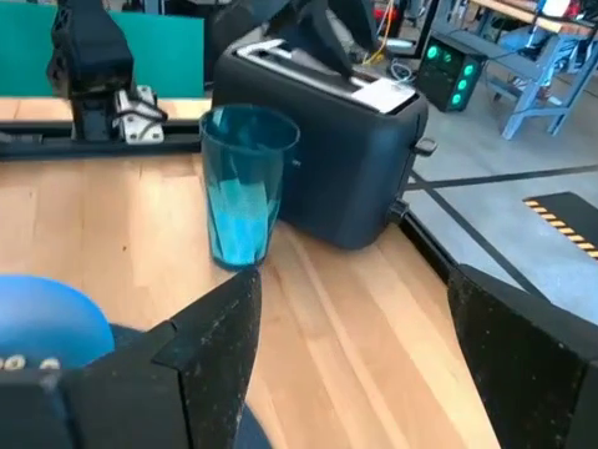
Let me know the depth of the spot at (29, 70). Use cm. No need to be exact. Write numbers in words. One hundred fifty-four centimetres.
Let me know the depth of the spot at (45, 119). Use cm. No need to be exact. Write numbers in words. Sixty-one centimetres.
Let me know the depth of the spot at (102, 193). Use cm. No need to be exact. Write numbers in words. Fifty-one centimetres.
Let me know the depth of the spot at (313, 31). Use cm. No need to be exact. Write numbers in words. Thirty-one centimetres.
Let me know the depth of the spot at (304, 348). Use cm. No need to be exact. Write numbers in words. Thirty-eight centimetres.
Let me know the depth of the spot at (515, 99). Use cm. No need to be exact. Write numbers in words. Three hundred forty-three centimetres.
